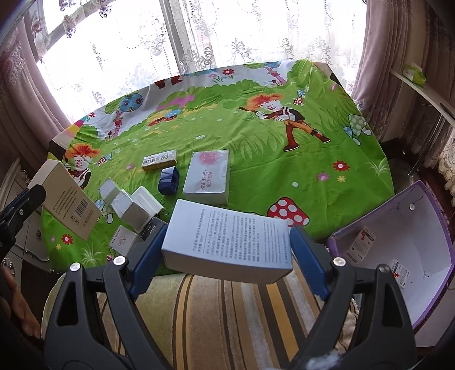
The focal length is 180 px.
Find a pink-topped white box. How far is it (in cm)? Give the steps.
Location: (208, 176)
Endpoints: (186, 174), (229, 178)
Apparent span = √((229 − 186)² + (178 − 174)²) = 43 px
Actual span ≈ 7.0 cm
Depth = focal length × actual span ÷ apparent span = 180 × 7.0 ÷ 43 = 29.3 cm
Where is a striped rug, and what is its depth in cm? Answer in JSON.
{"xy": [216, 310], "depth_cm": 12.1}
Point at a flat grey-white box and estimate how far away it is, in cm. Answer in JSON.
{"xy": [227, 236], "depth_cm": 10.4}
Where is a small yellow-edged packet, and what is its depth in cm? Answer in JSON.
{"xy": [159, 159], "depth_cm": 34.0}
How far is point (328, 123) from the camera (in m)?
0.35
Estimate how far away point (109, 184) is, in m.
0.29
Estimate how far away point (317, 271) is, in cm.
6.9
